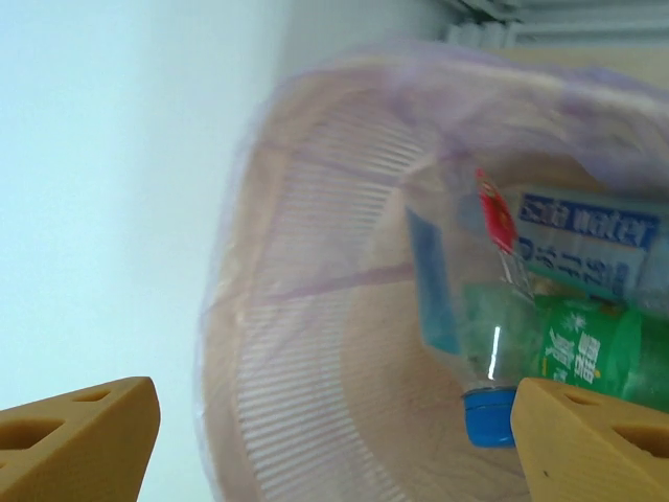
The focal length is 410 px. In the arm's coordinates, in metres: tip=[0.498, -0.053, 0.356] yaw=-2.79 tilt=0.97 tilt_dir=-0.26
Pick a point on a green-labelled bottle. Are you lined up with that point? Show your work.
Green-labelled bottle: at (585, 346)
Where the gripper would land if it went straight down: (611, 320)
Error right in the image: about -0.009 m
Error up in the image: about -0.014 m
Image right, in the arm's axes = (cos(yaw), sin(yaw)) = (cos(-2.79), sin(-2.79)) = (-0.939, -0.344)
Image up, in the arm's axes = (-sin(yaw), cos(yaw)) = (0.344, -0.939)
Move = error right * image right + error up * image up = -0.009 * (-0.939, -0.344) + (-0.014) * (0.344, -0.939) = (0.004, 0.016) m
New position = tip + move = (0.498, -0.053) + (0.004, 0.016) = (0.502, -0.037) m
Length of the move = sqrt(0.004^2 + 0.016^2) = 0.016 m
Lined up (within 0.02 m)? 0.016 < 0.02, so yes
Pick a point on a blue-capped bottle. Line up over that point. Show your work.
Blue-capped bottle: at (461, 303)
Where the gripper would land if it went straight down: (611, 320)
Error right in the image: about -0.067 m
Error up in the image: about 0.005 m
Image right, in the arm's axes = (cos(yaw), sin(yaw)) = (cos(-2.79), sin(-2.79)) = (-0.939, -0.344)
Image up, in the arm's axes = (-sin(yaw), cos(yaw)) = (0.344, -0.939)
Move = error right * image right + error up * image up = -0.067 * (-0.939, -0.344) + 0.005 * (0.344, -0.939) = (0.065, 0.018) m
New position = tip + move = (0.498, -0.053) + (0.065, 0.018) = (0.563, -0.035) m
Length of the move = sqrt(0.065^2 + 0.018^2) = 0.067 m
Lined up to begin with (within 0.02 m)? 0.067 >= 0.02, so no
